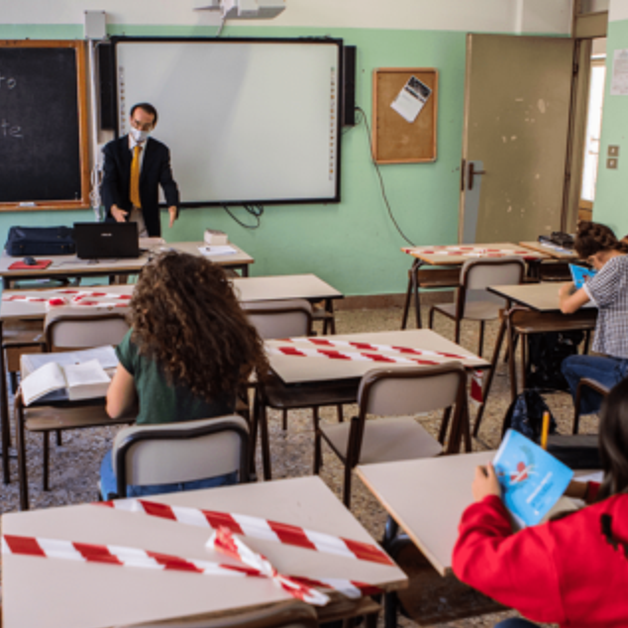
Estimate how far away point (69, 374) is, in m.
2.615
